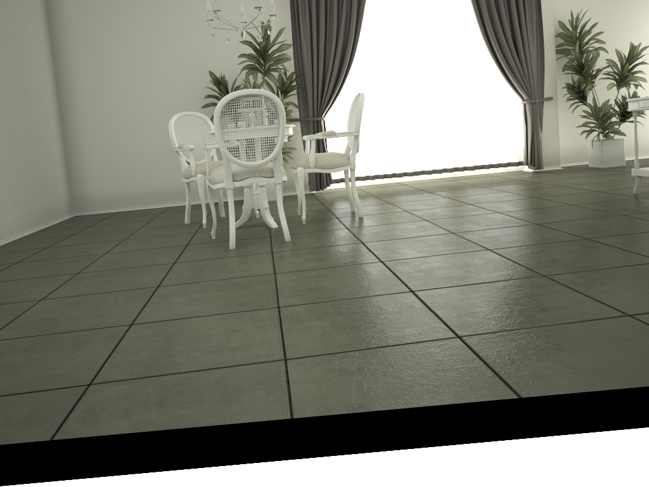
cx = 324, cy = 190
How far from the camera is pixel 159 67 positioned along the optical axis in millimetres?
6906

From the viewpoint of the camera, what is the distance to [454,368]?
1.65m

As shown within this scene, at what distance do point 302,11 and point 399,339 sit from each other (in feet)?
18.5

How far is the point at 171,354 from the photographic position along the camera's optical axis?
195 cm

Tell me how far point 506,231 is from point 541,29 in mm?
4602

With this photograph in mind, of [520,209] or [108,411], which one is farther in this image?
[520,209]

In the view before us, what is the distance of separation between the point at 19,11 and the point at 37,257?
3.13 metres

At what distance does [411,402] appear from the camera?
1462mm

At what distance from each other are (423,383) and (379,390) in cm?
13

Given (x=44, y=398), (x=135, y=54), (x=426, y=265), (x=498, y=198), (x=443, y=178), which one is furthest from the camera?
(x=443, y=178)

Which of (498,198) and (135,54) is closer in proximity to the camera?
(498,198)

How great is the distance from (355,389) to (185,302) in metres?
1.26

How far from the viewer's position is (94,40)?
679 centimetres

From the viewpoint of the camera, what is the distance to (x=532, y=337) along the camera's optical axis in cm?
182

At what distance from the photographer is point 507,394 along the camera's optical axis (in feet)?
4.79

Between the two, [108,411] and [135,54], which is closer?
[108,411]

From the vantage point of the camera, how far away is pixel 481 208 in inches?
183

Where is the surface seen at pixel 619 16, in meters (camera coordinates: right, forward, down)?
(4.14, 7.85, -2.44)

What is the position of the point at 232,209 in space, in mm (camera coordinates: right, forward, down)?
(-629, 3842, 130)

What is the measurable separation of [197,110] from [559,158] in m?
4.86

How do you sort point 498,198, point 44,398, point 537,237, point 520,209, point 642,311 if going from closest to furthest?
point 44,398 < point 642,311 < point 537,237 < point 520,209 < point 498,198

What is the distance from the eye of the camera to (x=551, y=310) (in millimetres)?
2066

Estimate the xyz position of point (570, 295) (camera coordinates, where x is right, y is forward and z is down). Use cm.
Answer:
(98, 222, 42)
